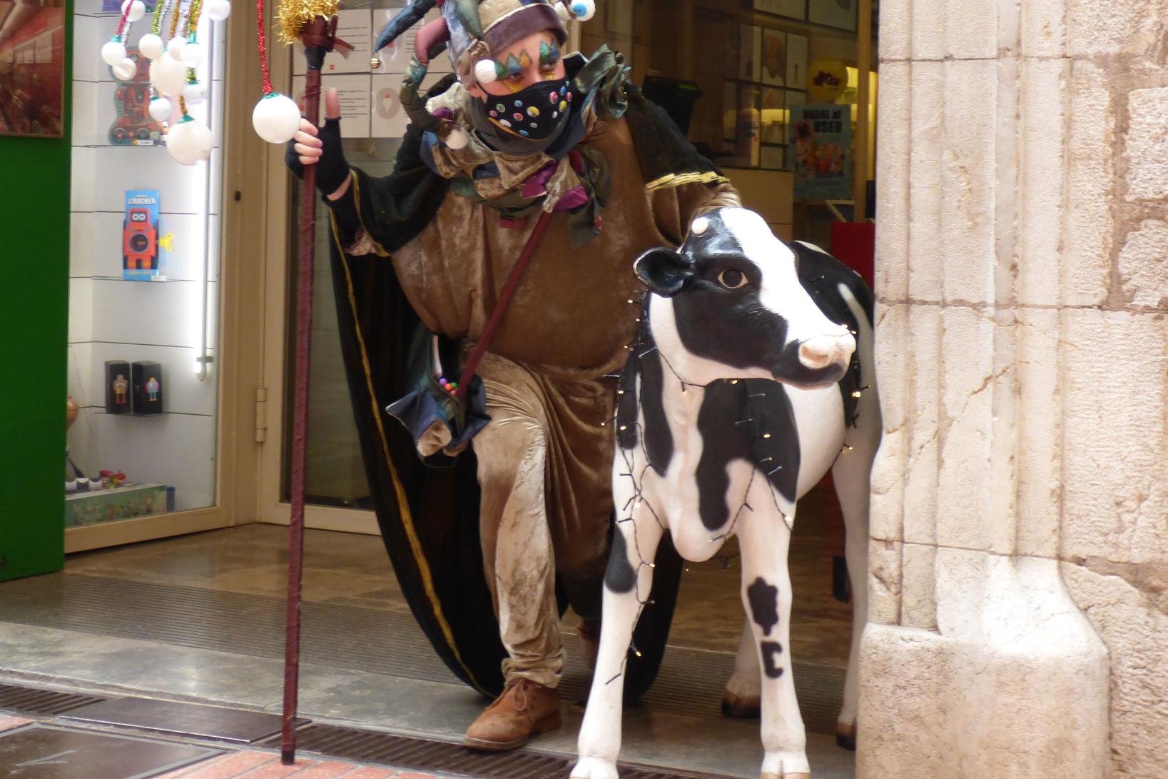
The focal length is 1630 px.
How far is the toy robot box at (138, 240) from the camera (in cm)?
701.2
